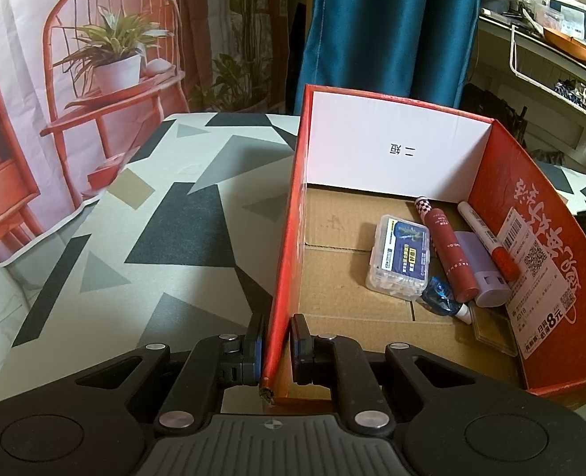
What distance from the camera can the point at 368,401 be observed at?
65mm

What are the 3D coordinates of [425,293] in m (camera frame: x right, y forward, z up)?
(0.112, 0.262, -0.046)

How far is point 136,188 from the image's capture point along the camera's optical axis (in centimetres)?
36.5

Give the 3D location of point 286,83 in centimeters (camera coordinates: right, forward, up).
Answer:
(-1.7, 116.5, 58.5)

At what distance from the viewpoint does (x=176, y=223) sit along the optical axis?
1.066 ft

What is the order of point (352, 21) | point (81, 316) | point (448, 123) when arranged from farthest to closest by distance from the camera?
1. point (352, 21)
2. point (448, 123)
3. point (81, 316)

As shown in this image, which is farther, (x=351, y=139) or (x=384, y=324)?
(x=351, y=139)

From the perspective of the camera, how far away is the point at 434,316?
254mm

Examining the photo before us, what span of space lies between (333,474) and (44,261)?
3.083ft

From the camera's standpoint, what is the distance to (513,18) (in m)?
0.535

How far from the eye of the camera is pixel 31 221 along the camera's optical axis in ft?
2.081

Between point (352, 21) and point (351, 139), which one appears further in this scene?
point (352, 21)

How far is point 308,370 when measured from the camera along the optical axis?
9.9 cm

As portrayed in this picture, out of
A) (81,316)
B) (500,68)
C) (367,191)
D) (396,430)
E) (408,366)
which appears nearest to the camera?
(396,430)

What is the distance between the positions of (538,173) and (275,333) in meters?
0.261

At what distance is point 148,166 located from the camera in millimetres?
399

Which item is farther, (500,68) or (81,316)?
(500,68)

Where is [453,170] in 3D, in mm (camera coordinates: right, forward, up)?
(184, 345, 77)

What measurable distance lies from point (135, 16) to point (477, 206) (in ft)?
2.719

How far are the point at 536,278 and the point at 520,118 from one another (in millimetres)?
976

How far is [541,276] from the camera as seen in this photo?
0.217m

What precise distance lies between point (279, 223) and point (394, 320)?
152 millimetres

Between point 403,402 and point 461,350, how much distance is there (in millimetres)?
197
